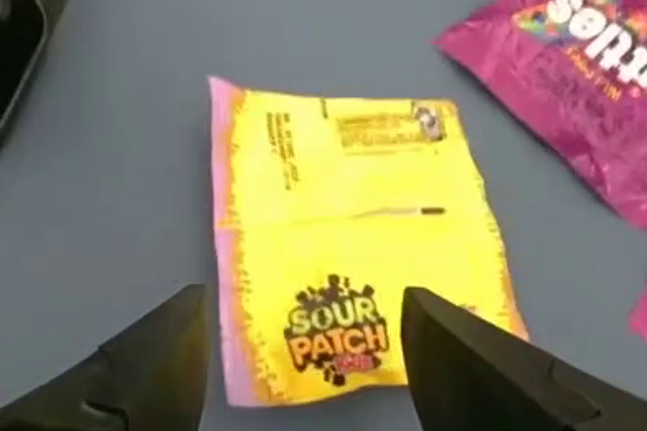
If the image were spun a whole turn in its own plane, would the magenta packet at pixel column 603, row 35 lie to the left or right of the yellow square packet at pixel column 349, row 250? right
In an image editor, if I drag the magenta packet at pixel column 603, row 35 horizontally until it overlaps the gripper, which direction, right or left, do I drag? left
